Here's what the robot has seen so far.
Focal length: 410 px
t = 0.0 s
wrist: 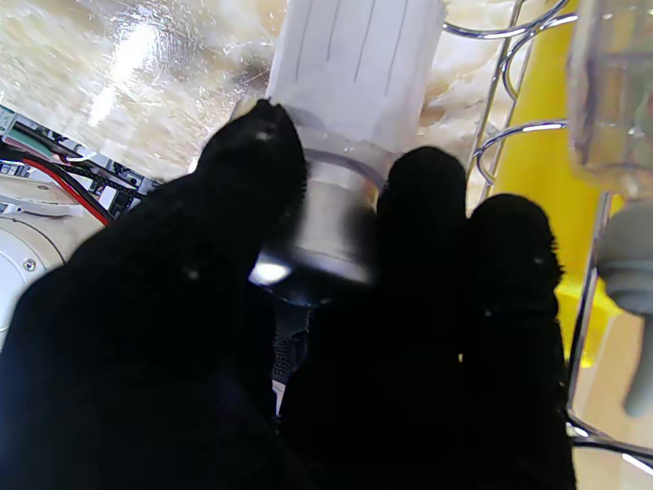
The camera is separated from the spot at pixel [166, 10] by 26 cm.
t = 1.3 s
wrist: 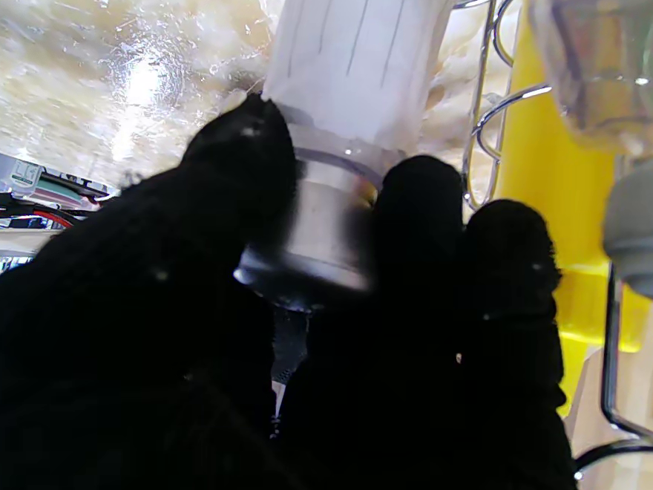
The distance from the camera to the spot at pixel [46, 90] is 37 cm.
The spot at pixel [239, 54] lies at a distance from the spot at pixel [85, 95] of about 20 cm.
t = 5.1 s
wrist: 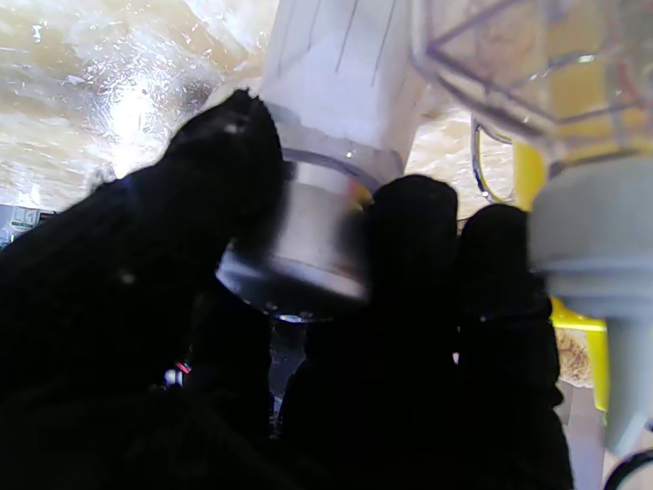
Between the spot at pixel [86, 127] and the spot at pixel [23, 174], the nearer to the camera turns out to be the spot at pixel [86, 127].
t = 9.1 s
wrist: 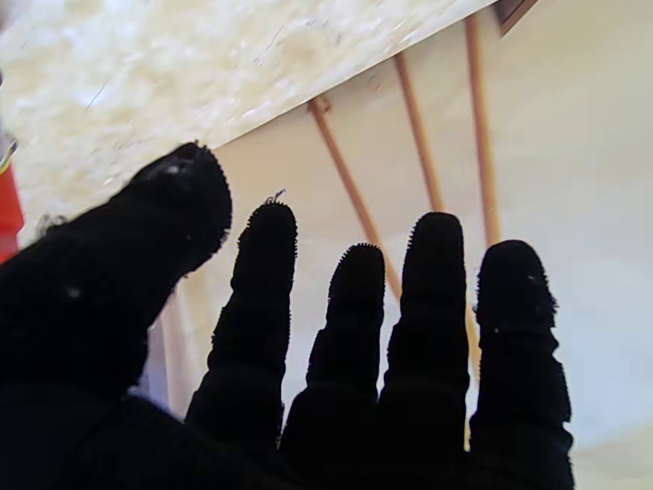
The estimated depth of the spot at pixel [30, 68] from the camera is 26 cm.
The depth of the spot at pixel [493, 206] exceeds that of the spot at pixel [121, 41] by 11 cm.
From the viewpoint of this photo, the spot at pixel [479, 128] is 38 cm away.
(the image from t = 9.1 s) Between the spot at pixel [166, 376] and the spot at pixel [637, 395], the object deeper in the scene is the spot at pixel [166, 376].
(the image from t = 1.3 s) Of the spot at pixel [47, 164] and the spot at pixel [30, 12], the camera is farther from the spot at pixel [47, 164].
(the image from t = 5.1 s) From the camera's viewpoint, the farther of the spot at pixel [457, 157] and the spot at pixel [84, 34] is the spot at pixel [457, 157].
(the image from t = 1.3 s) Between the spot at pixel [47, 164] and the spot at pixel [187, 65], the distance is 56 cm.
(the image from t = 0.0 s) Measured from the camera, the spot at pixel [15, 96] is 56 cm away.
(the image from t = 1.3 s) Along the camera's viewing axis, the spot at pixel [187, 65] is 28 cm out.
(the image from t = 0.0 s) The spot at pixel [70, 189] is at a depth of 26 cm.
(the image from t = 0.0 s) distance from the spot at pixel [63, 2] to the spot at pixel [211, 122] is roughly 15 cm
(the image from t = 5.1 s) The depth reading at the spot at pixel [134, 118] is 31 cm.
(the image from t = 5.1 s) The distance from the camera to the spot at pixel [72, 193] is 56 cm.
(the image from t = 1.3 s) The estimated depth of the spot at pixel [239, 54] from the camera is 25 cm.
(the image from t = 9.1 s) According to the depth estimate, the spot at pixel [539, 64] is 35 cm from the camera.
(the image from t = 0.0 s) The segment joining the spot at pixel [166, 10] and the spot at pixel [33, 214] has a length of 15 cm.
